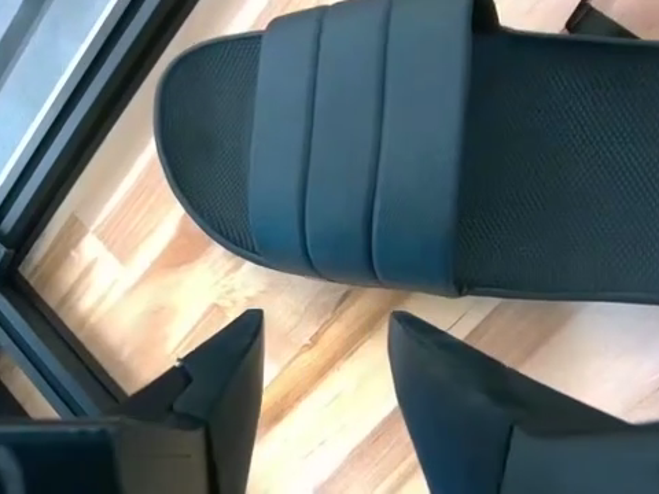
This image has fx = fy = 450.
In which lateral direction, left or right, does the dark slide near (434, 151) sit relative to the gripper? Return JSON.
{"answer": "right"}
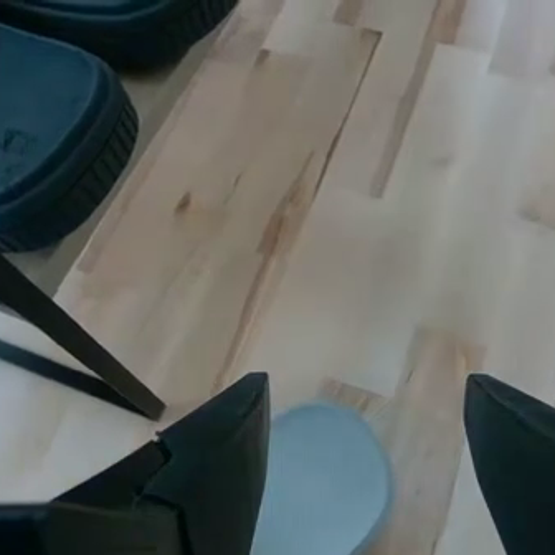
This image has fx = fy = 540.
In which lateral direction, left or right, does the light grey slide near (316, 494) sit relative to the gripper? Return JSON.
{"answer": "left"}
